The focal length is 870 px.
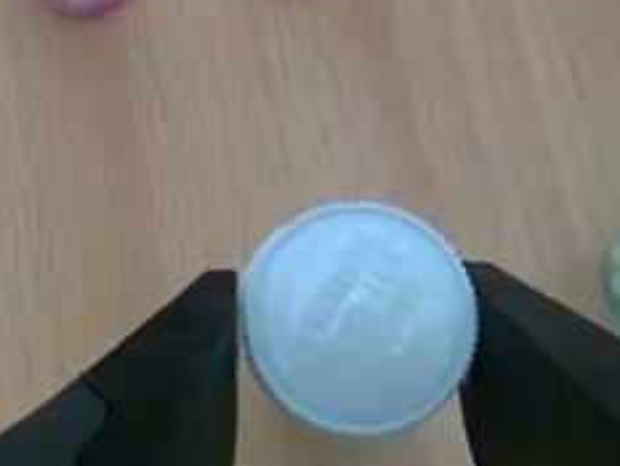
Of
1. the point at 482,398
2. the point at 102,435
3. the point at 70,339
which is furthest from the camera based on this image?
the point at 70,339

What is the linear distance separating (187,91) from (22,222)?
4.1 cm

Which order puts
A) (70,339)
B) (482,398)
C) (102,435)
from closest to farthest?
(102,435), (482,398), (70,339)

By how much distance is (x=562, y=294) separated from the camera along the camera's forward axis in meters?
0.16

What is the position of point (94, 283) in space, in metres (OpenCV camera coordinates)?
(-0.041, 0.009, 0.162)

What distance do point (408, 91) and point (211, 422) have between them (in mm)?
102

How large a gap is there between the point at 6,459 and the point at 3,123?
12.2 cm

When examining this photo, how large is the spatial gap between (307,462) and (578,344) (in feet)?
0.26

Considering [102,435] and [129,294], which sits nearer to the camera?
[102,435]

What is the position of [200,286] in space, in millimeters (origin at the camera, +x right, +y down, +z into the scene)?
(-13, 6, 100)

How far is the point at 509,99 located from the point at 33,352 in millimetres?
103

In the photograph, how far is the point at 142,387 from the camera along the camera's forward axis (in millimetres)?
73

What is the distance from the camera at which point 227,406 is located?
0.316 ft

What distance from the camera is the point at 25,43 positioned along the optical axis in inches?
6.90

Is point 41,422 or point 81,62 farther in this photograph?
point 81,62

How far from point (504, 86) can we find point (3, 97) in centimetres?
10.1

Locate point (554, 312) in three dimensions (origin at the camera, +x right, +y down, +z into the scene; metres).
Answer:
(0.025, 0.008, 0.092)

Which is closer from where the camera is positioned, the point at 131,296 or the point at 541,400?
the point at 541,400

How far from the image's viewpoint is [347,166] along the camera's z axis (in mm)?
168

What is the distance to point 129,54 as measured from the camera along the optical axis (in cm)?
17.4

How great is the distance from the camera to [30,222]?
165 millimetres

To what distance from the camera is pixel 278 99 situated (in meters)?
0.17

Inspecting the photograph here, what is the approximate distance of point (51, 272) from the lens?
163 millimetres
